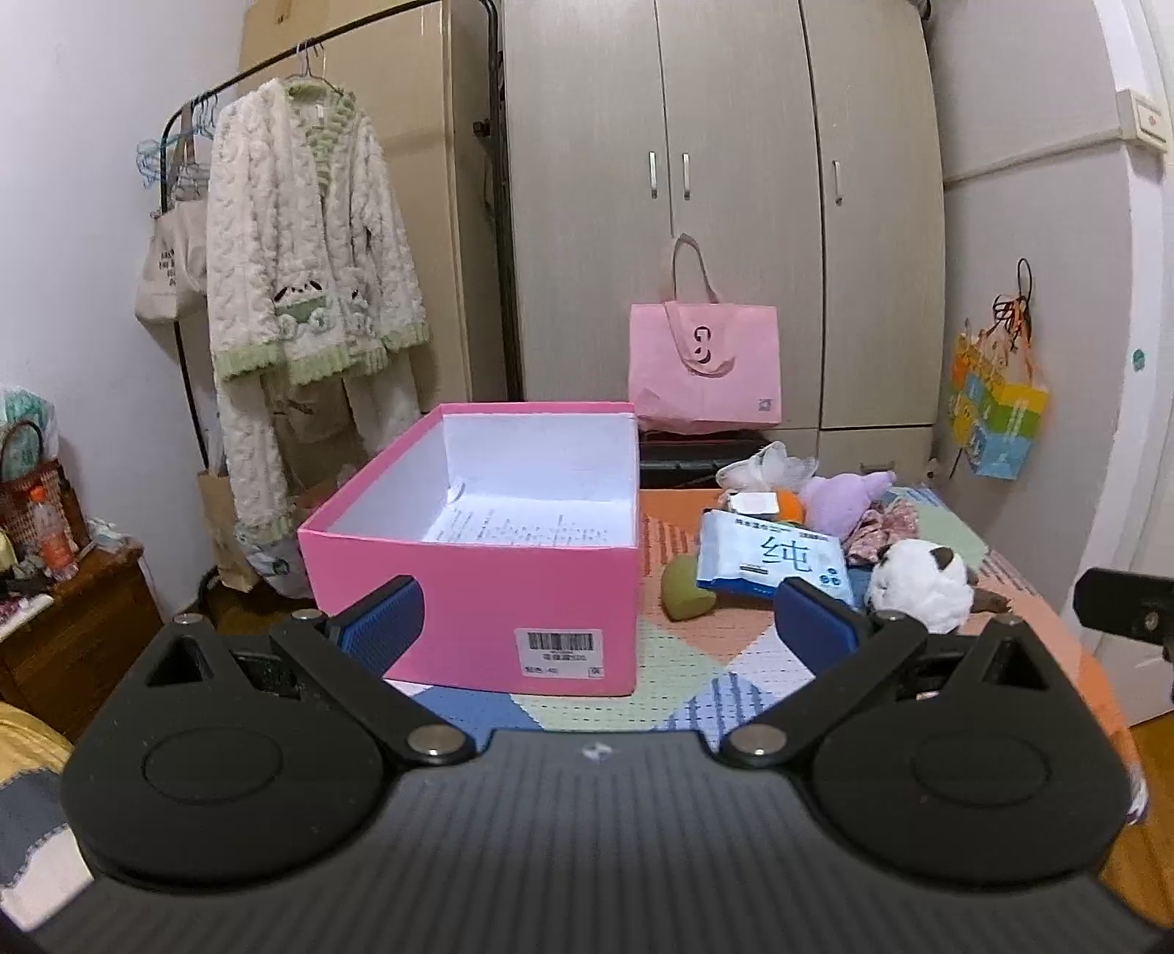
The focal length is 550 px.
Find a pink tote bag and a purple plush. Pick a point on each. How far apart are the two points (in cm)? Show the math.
Pink tote bag: pixel (703, 365), depth ≈ 111.6 cm
Purple plush: pixel (837, 501), depth ≈ 45.6 cm
Difference in the image plane ≈ 22.5 cm
Depth difference = 111.6 − 45.6 = 66.0 cm
Distance = √(difference in the image plane² + depth difference²) = √(22.5² + 66.0²) = 69.7 cm
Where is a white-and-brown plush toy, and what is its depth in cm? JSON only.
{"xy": [923, 581], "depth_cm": 31.2}
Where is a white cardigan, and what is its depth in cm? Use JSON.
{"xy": [312, 273], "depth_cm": 93.3}
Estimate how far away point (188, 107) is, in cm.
91.3
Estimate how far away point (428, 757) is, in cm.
5.5
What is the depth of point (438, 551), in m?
0.289
